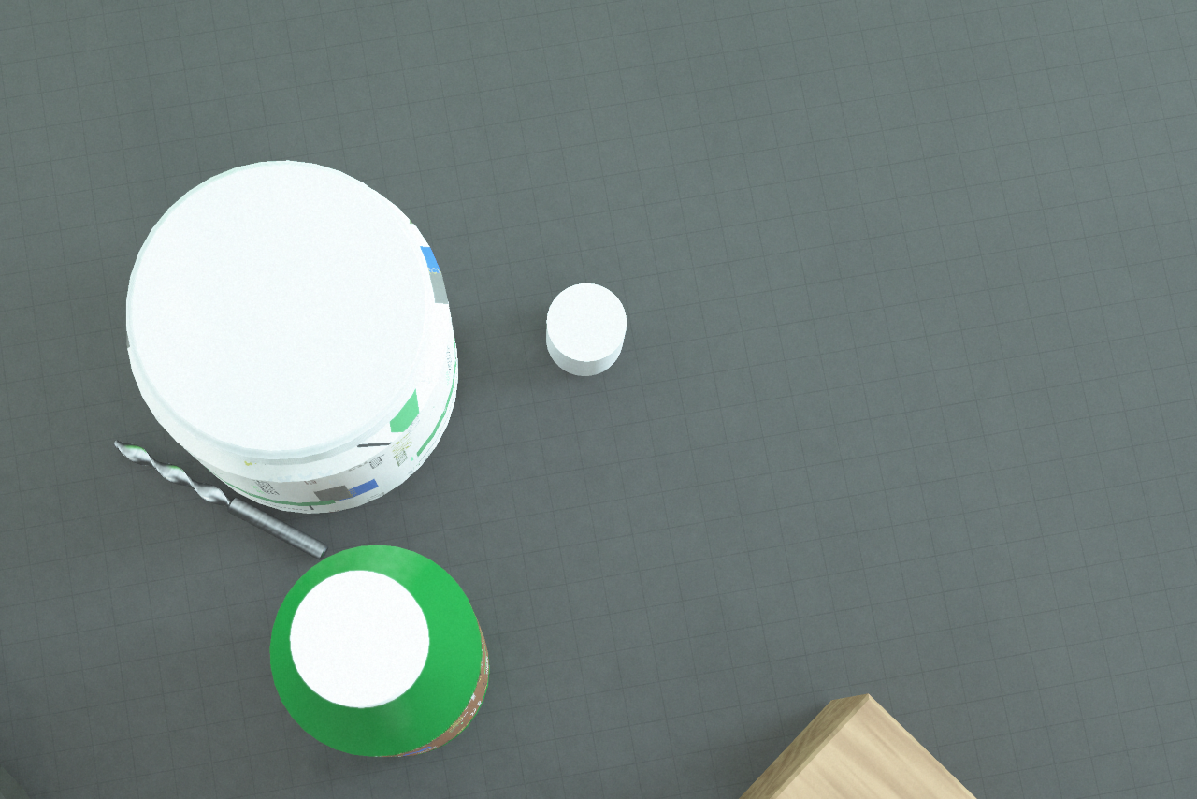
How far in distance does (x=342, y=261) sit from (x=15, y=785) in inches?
7.53

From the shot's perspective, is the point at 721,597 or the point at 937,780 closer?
the point at 937,780

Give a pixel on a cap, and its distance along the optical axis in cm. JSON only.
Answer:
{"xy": [585, 329], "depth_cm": 59.9}

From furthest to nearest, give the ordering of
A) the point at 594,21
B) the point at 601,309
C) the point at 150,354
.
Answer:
the point at 594,21, the point at 601,309, the point at 150,354

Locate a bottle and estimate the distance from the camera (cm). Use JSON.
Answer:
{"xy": [379, 653], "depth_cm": 44.1}

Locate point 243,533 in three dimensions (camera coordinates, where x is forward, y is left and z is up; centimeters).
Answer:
(60.8, 10.9, -4.1)

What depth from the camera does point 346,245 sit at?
52.6 centimetres

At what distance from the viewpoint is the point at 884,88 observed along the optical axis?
641mm

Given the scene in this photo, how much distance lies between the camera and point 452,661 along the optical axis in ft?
1.56

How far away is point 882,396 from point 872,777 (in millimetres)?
137

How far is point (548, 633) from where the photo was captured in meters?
0.61

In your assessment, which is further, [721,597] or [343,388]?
[721,597]

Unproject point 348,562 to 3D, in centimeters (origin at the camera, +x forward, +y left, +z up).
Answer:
(48.2, 6.1, -4.0)

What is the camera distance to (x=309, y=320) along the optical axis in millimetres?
522

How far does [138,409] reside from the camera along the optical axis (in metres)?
0.61

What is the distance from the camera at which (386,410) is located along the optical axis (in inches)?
20.47

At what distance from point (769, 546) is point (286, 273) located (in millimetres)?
180

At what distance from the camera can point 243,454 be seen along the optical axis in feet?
1.70

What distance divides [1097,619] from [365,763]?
0.750ft
